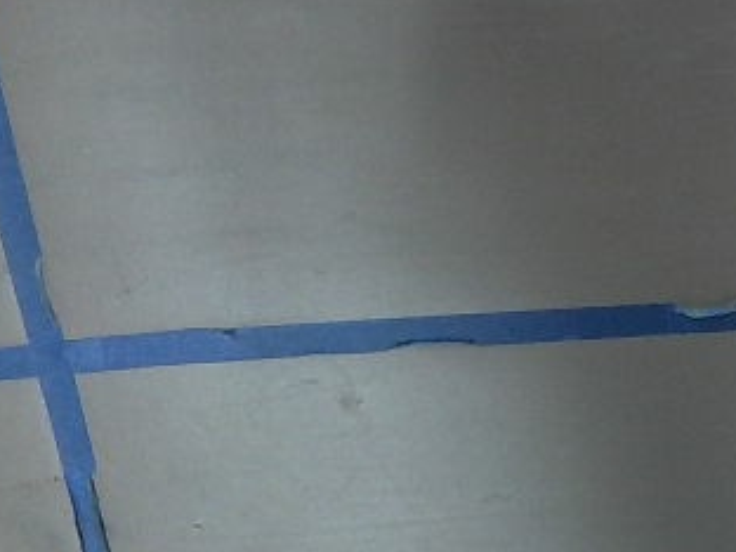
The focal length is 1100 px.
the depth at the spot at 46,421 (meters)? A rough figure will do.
0.33
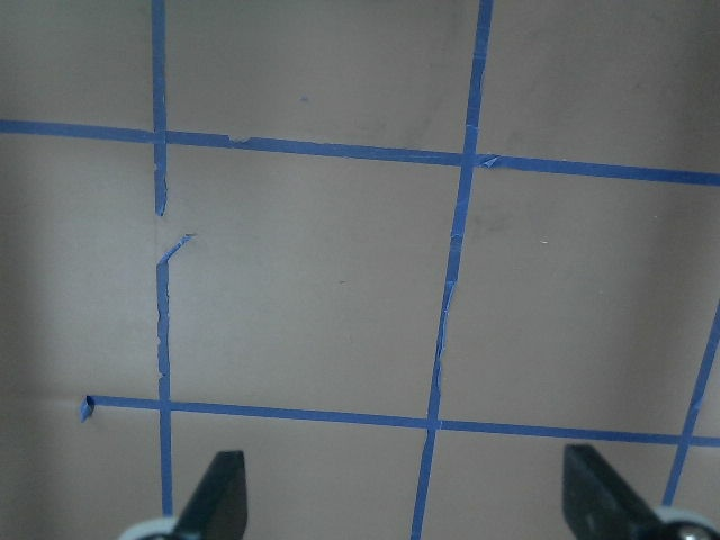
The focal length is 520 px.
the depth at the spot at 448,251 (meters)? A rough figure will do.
0.43
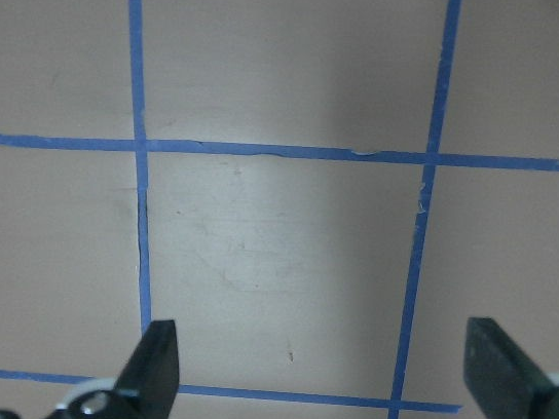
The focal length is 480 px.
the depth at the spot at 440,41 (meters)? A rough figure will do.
0.36
